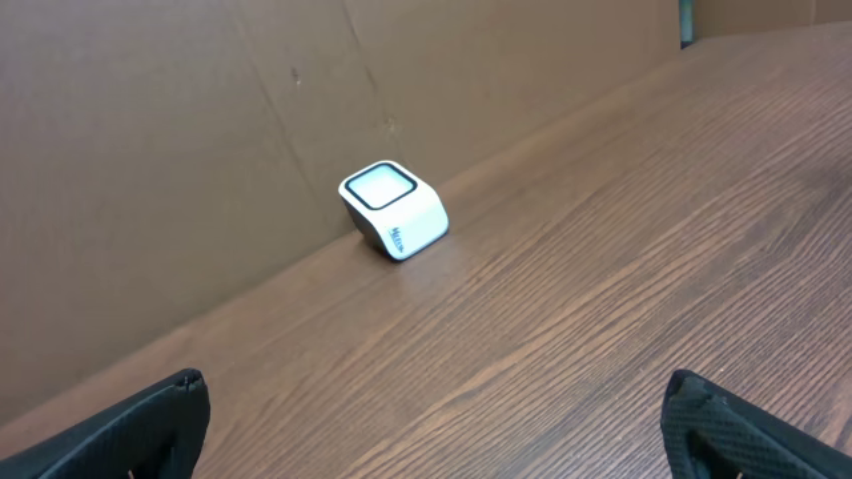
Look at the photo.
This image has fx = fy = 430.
By how much should the gripper move forward to bring its tips level with the scanner?
A: 0.258 m
B: 0.404 m
C: 0.631 m

B

